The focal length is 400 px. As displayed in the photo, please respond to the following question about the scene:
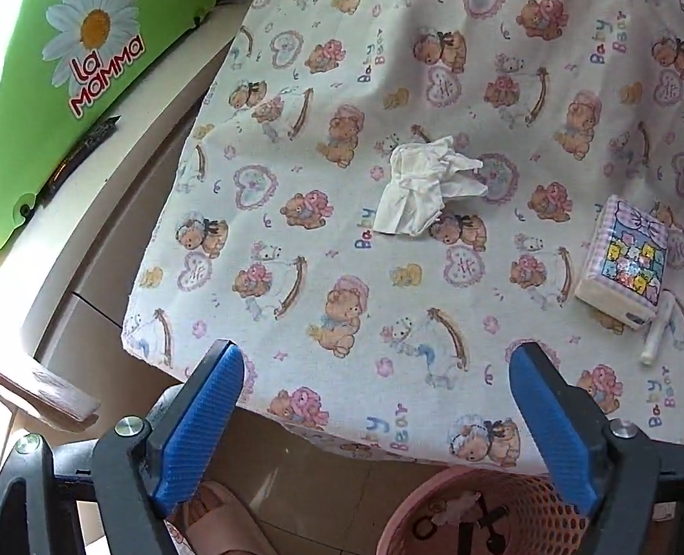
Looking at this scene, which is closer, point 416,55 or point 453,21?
point 453,21

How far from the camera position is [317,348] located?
21.6cm

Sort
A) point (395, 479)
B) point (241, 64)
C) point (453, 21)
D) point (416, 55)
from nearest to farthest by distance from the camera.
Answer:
point (453, 21) → point (416, 55) → point (241, 64) → point (395, 479)

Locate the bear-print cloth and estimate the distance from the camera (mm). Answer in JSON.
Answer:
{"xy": [506, 21], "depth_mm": 193}

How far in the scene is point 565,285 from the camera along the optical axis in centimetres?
21.8

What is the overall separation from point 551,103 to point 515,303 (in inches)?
5.42

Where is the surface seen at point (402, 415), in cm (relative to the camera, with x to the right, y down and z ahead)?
(3.0, 7.1, 19.4)

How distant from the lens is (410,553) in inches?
18.94

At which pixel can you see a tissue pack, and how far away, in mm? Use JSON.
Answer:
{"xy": [626, 270], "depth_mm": 187}

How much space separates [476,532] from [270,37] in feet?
2.23

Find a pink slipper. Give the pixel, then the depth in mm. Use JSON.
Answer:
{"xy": [229, 534], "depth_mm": 467}

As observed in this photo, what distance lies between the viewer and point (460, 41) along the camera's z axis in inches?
8.35

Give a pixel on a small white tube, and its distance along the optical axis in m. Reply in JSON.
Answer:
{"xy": [656, 339], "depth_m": 0.186}

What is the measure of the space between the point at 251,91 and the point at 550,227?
252 mm

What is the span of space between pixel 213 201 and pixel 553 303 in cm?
23.1

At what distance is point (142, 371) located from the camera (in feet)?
1.22

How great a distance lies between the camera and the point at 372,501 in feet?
1.76

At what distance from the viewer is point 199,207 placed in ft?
0.85

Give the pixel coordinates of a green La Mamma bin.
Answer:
[8,21]

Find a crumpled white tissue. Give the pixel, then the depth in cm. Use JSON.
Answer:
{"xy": [423, 196], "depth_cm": 23.8}

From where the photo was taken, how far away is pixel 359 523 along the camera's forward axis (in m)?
0.52

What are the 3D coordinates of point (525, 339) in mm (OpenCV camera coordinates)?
(103, 37, 206)

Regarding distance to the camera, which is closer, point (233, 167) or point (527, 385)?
point (527, 385)
